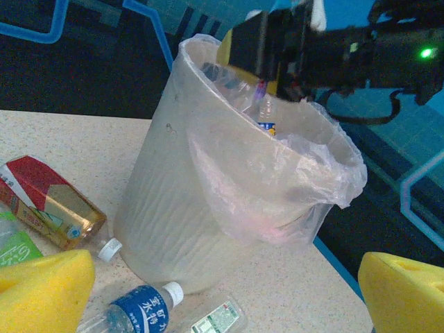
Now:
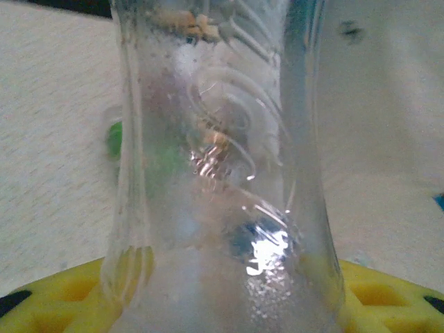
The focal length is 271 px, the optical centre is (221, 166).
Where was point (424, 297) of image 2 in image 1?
on the gripper
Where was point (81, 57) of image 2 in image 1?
out of view
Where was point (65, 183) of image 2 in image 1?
out of view
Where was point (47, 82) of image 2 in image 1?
out of view
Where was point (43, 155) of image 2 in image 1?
out of view
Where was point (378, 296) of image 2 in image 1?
on the gripper
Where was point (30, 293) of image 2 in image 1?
on the gripper
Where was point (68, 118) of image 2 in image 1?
out of view
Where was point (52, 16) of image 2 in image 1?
out of view
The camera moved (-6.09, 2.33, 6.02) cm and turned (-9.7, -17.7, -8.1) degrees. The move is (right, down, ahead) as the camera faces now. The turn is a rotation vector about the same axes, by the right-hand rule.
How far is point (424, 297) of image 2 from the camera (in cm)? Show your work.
Match in image 1: it moves with the camera, so can't triangulate
Estimated depth ≈ 6.1 cm
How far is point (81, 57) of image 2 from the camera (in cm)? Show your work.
Match in image 1: out of view, so can't triangulate
Estimated depth ≈ 39.5 cm
